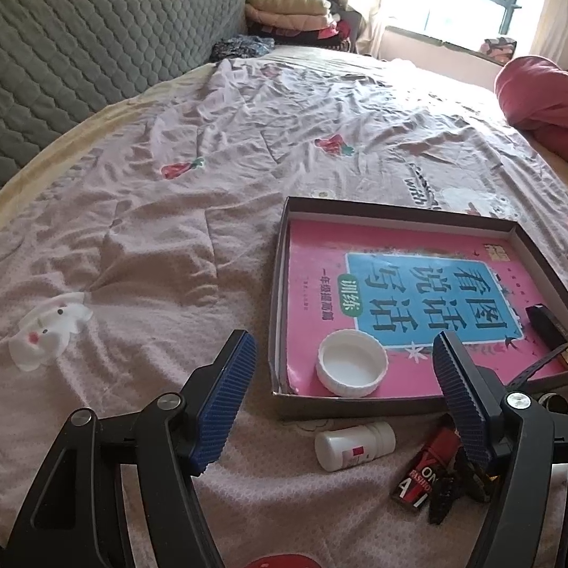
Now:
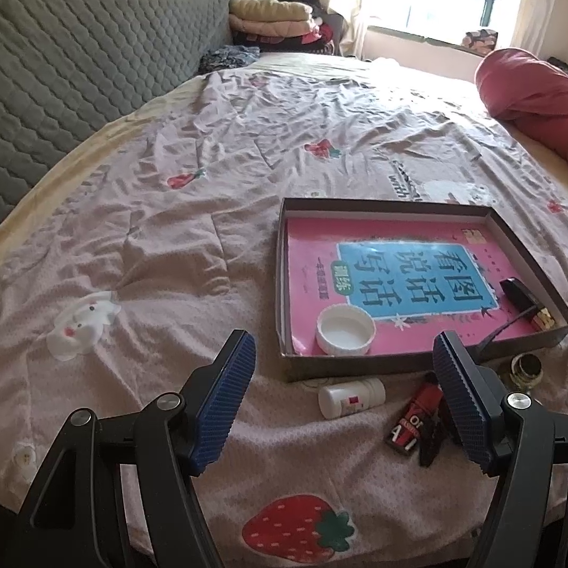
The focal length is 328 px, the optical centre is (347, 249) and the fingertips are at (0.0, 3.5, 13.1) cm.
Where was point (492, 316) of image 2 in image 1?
[517, 347]
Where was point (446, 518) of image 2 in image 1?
out of view
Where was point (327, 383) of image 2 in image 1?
[327, 427]
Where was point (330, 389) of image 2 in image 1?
[330, 437]
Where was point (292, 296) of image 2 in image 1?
[290, 314]
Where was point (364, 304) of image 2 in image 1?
[374, 329]
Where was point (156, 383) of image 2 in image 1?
[124, 409]
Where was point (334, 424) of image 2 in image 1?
[332, 480]
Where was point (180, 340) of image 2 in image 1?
[154, 361]
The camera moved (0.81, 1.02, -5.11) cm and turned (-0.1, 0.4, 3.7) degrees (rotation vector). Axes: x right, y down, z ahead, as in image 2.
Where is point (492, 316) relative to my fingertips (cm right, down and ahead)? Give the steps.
In image 1: (517, 347)
Lens distortion: too large to triangulate
Depth by eye ≈ 32.4 cm
Right of the camera ≈ 15.7 cm
Down from the camera ≈ 7.1 cm
Offset = (right, down, depth) − fingertips = (15.7, 7.1, 32.4) − (0.0, 3.5, 13.1) = (15.7, 3.6, 19.3) cm
Is that point where the fingertips would close? no
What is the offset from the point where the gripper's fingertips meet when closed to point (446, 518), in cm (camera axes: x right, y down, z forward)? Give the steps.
In image 1: out of view, so can't triangulate
Depth by eye ≈ 17.4 cm
Right of the camera ≈ 7.4 cm
Down from the camera ≈ 19.9 cm
Offset = (right, down, depth) − fingertips = (7.4, 19.9, 17.4) − (0.0, 3.5, 13.1) = (7.4, 16.4, 4.3) cm
Is that point where the fingertips would close? no
